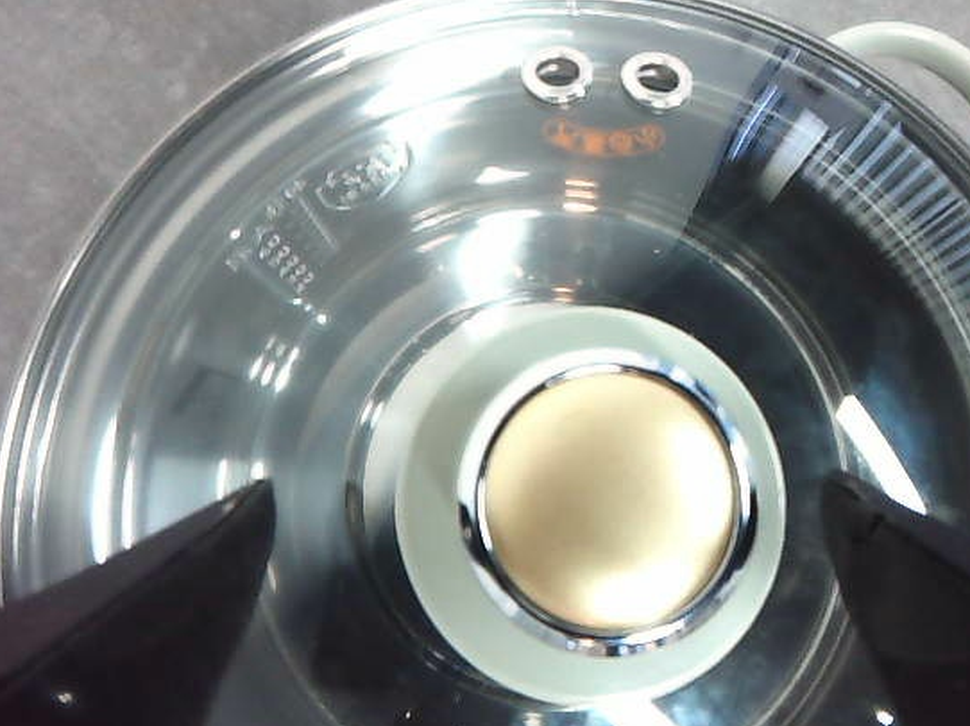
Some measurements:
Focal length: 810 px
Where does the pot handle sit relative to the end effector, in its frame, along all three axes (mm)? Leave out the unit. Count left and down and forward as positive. -102, -68, 123
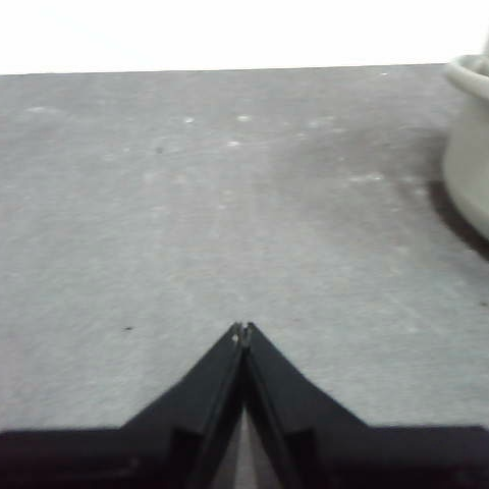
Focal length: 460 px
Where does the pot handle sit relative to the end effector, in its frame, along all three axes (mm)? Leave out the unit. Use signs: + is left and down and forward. -133, -70, 170
